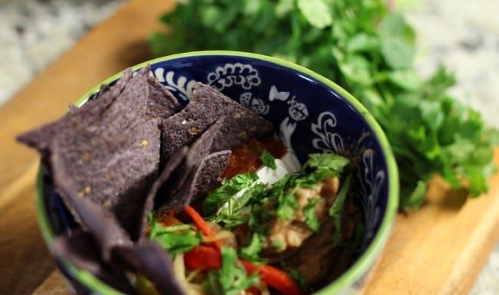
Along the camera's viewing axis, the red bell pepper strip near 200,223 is 36.8 centimetres out.
